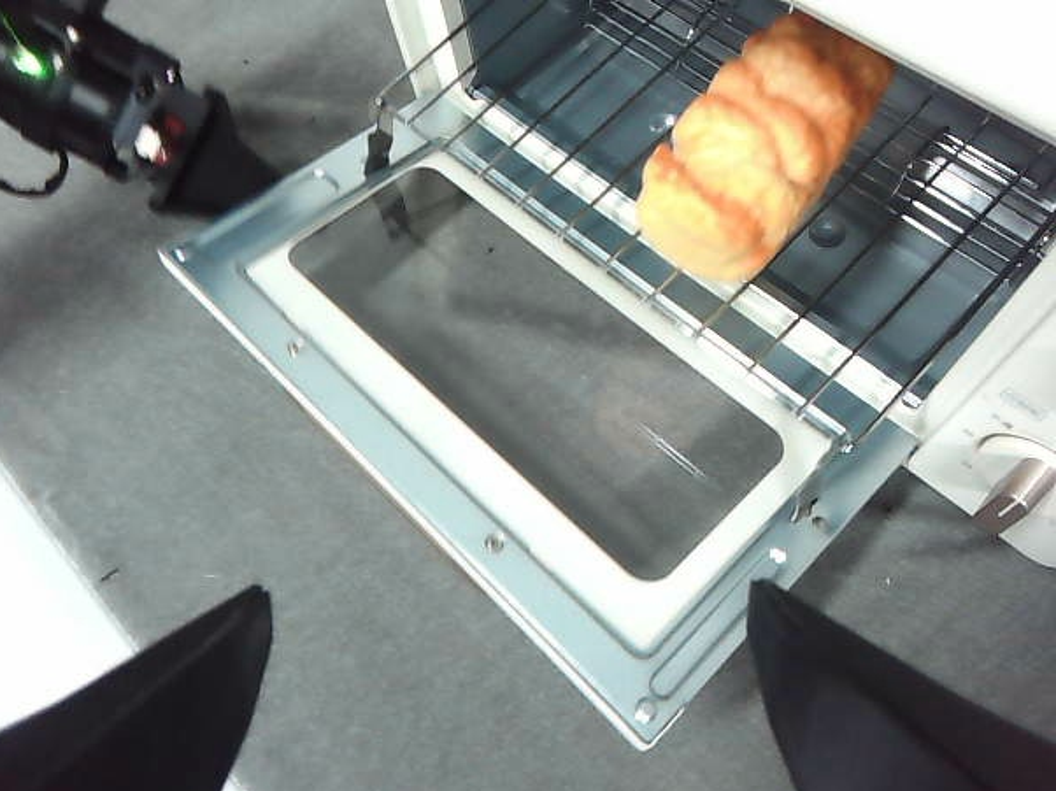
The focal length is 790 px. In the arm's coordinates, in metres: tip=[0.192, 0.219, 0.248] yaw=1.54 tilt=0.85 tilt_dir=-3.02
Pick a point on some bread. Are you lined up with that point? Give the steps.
Bread: pixel (753, 149)
Where the gripper would land if lowered vertically: (602, 740)
Error right in the image ≈ 0.068 m
Error up in the image ≈ 0.177 m
Image right, in the arm's axes = (cos(yaw), sin(yaw)) = (cos(1.54), sin(1.54)) = (0.031, 1.000)
Image up, in the arm's axes = (-sin(yaw), cos(yaw)) = (-1.000, 0.031)
Move = error right × image right + error up × image up = 0.068 × (0.031, 1.000) + 0.177 × (-1.000, 0.031) = (-0.175, 0.073) m
Target = tip + move = (0.192, 0.219) + (-0.175, 0.073) = (0.017, 0.292) m
Distance to move = √((-0.175)² + 0.073²) = 0.190 m
Lined up (within 0.02 m)? 0.190 ≥ 0.02, so no
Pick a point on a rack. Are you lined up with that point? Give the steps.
Rack: pixel (941, 197)
Where the gripper would land if lowered vertically: (602, 740)
Error right in the image ≈ 0.168 m
Error up in the image ≈ 0.230 m
Image right, in the arm's axes = (cos(yaw), sin(yaw)) = (cos(1.54), sin(1.54)) = (0.031, 1.000)
Image up, in the arm's axes = (-sin(yaw), cos(yaw)) = (-1.000, 0.031)
Move = error right × image right + error up × image up = 0.168 × (0.031, 1.000) + 0.230 × (-1.000, 0.031) = (-0.225, 0.175) m
Target = tip + move = (0.192, 0.219) + (-0.225, 0.175) = (-0.033, 0.394) m
Distance to move = √((-0.225)² + 0.175²) = 0.285 m
Lined up (within 0.02 m)? 0.285 ≥ 0.02, so no
